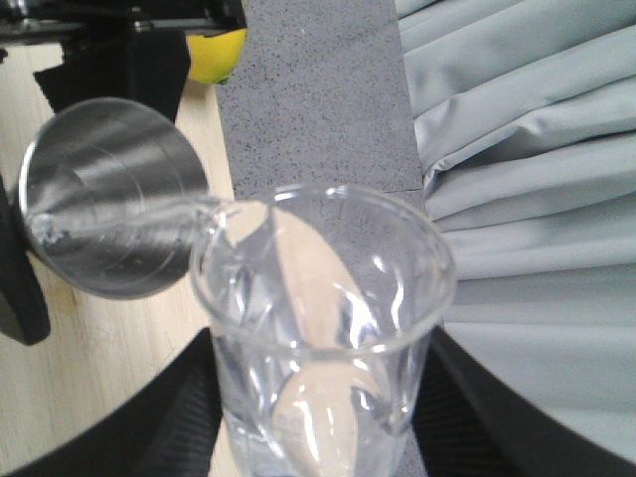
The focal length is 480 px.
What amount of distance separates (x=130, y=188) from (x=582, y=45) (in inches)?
19.79

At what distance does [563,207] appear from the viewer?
0.52 m

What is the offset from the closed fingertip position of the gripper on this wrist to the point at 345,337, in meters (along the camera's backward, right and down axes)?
(-0.007, 0.005, -0.004)

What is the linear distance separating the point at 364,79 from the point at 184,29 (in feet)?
1.25

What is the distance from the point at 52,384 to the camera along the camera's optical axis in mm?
228

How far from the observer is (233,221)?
0.337 ft

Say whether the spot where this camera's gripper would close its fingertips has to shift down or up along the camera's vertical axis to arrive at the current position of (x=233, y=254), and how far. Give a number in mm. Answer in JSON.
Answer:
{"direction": "up", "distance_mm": 26}

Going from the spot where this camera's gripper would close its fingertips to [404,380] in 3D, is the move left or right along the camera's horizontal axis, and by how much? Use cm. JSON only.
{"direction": "right", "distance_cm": 1.7}

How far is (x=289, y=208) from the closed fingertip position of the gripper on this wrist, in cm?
3.8

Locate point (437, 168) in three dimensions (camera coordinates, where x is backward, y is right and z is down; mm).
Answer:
(-578, 137, -71)

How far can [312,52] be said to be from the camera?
1.474 ft

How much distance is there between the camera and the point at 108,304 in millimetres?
254

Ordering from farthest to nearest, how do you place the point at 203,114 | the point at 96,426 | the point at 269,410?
the point at 203,114 > the point at 269,410 > the point at 96,426

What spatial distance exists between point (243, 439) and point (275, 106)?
330mm

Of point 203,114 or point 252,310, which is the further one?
point 203,114

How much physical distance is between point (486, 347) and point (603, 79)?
0.31m

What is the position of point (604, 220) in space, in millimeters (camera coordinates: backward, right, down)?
(-501, 288, -8)

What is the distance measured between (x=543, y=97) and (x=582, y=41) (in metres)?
0.07

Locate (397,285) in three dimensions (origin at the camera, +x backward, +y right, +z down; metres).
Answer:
(-0.128, 0.020, 0.015)

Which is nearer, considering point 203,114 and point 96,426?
point 96,426

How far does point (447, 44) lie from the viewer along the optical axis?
56.0 centimetres

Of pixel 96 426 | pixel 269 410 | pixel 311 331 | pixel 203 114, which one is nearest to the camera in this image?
pixel 96 426

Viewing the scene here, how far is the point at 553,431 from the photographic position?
0.07 metres

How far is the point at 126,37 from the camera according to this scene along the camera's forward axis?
0.412 feet

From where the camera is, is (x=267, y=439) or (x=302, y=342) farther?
(x=302, y=342)

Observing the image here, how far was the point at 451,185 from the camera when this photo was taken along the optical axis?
580 mm
